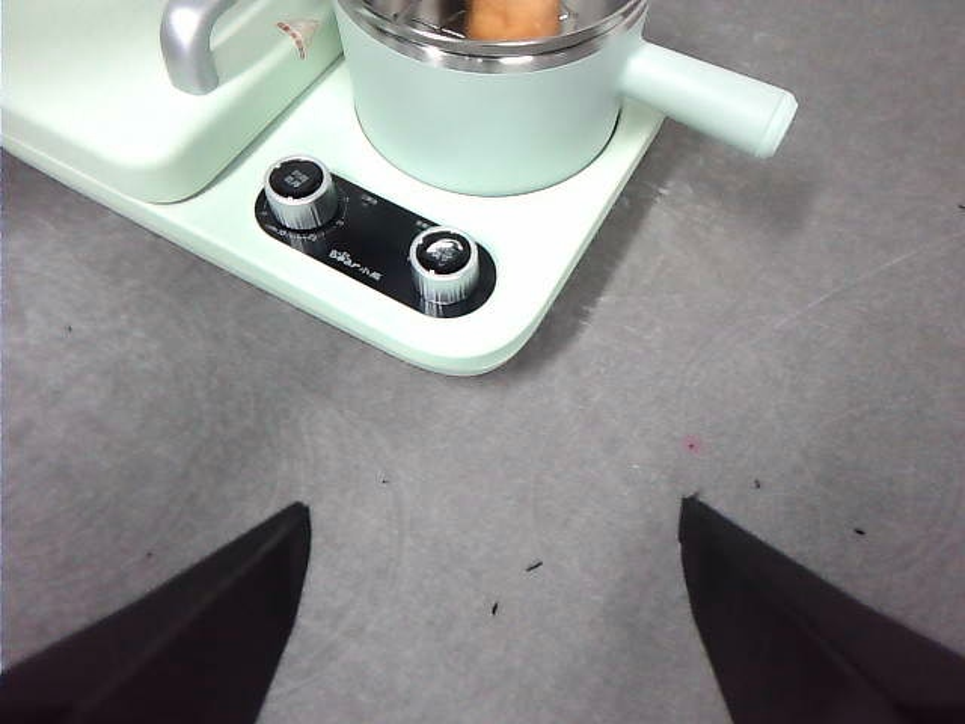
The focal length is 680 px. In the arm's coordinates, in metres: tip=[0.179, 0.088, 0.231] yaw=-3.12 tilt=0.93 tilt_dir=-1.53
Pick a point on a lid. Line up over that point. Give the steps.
Lid: pixel (95, 106)
Going straight down, the gripper lands at: (502, 679)
Offset right in the image ≈ -0.205 m
Offset up in the image ≈ 0.246 m
Image right, in the arm's axes = (cos(yaw), sin(yaw)) = (cos(-3.12), sin(-3.12)) = (-1.000, -0.022)
Image up, in the arm's axes = (-sin(yaw), cos(yaw)) = (0.022, -1.000)
Move = offset right × image right + offset up × image up = -0.205 × (-1.000, -0.022) + 0.246 × (0.022, -1.000) = (0.210, -0.241) m
Target = tip + move = (0.179, 0.088) + (0.210, -0.241) = (0.389, -0.153) m
Distance to move = √(0.210² + (-0.241)²) = 0.320 m
Lined up before moving (within 0.02 m)? 0.320 ≥ 0.02, so no
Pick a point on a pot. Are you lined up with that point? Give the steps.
Pot: pixel (474, 116)
Going straight down, the gripper lands at: (502, 679)
Offset right in the image ≈ -0.014 m
Offset up in the image ≈ 0.224 m
Image right, in the arm's axes = (cos(yaw), sin(yaw)) = (cos(-3.12), sin(-3.12)) = (-1.000, -0.022)
Image up, in the arm's axes = (-sin(yaw), cos(yaw)) = (0.022, -1.000)
Move = offset right × image right + offset up × image up = -0.014 × (-1.000, -0.022) + 0.224 × (0.022, -1.000) = (0.019, -0.224) m
Target = tip + move = (0.179, 0.088) + (0.019, -0.224) = (0.198, -0.136) m
Distance to move = √(0.019² + (-0.224)²) = 0.225 m
Lined up (within 0.02 m)? 0.225 ≥ 0.02, so no
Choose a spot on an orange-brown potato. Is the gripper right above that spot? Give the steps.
Orange-brown potato: pixel (510, 23)
Going straight down, the gripper lands at: (502, 679)
Offset right in the image ≈ 0.003 m
Offset up in the image ≈ 0.264 m
Image right, in the arm's axes = (cos(yaw), sin(yaw)) = (cos(-3.12), sin(-3.12)) = (-1.000, -0.022)
Image up, in the arm's axes = (-sin(yaw), cos(yaw)) = (0.022, -1.000)
Move = offset right × image right + offset up × image up = 0.003 × (-1.000, -0.022) + 0.264 × (0.022, -1.000) = (0.003, -0.264) m
Target = tip + move = (0.179, 0.088) + (0.003, -0.264) = (0.182, -0.176) m
Distance to move = √(0.003² + (-0.264)²) = 0.264 m
Lined up (within 0.02 m)? 0.264 ≥ 0.02, so no
